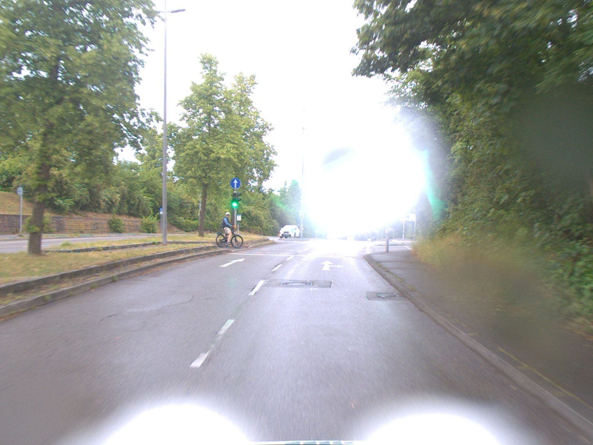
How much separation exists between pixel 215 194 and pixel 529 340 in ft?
125

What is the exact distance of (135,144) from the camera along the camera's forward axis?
50.9ft

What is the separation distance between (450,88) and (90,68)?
9392 mm

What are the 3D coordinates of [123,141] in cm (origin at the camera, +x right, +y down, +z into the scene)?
(-438, -195, 1515)

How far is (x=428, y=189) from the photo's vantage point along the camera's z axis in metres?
27.7

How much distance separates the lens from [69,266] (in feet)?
45.8

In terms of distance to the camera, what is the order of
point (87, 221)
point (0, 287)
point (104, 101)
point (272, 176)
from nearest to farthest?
point (0, 287) < point (104, 101) < point (272, 176) < point (87, 221)

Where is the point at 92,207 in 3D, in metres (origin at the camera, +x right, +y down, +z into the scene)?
(-18.04, -1.30, 53.10)

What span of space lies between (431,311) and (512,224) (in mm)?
4416

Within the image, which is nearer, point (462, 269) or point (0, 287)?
point (0, 287)

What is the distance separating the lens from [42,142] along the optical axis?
1558cm

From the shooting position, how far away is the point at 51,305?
10.1m

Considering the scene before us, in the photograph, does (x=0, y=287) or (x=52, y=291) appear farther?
(x=52, y=291)

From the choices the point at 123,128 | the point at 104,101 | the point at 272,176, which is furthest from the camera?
the point at 272,176

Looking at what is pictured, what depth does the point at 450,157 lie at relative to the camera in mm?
24112

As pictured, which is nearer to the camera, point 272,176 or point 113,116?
point 113,116

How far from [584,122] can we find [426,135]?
39.7 feet

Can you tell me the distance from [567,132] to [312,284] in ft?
20.9

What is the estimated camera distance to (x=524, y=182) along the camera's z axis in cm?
1340

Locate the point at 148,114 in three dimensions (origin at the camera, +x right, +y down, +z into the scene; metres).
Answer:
(-3.91, -2.71, 15.82)

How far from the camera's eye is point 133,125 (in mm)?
15954

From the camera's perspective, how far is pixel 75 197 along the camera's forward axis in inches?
1915

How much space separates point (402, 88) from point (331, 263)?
6820 millimetres
